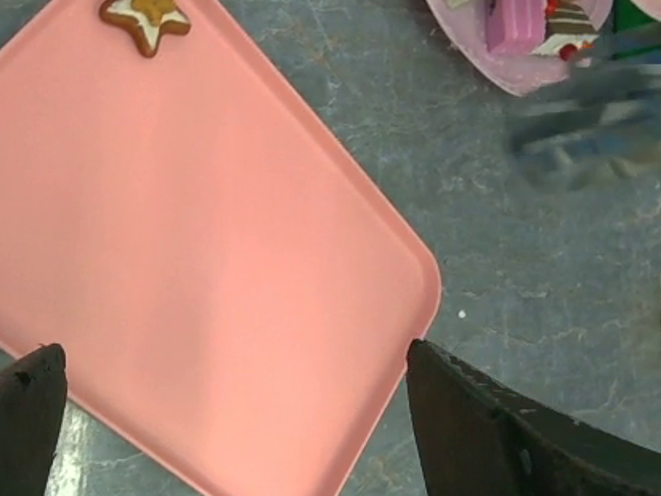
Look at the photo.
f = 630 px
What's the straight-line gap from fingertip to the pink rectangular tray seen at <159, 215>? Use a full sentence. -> Measured from the fingertips, the pink rectangular tray seen at <159, 215> is 0.208 m away.
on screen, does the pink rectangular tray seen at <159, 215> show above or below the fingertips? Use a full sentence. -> In the frame, the pink rectangular tray seen at <159, 215> is above the fingertips.
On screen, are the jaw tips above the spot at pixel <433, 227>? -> No.
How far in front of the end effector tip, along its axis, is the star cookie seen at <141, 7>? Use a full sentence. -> The remaining forward travel before the fingers are even with the star cookie seen at <141, 7> is 0.238 m.
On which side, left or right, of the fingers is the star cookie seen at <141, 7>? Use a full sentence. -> The star cookie seen at <141, 7> is positioned to the gripper's left.
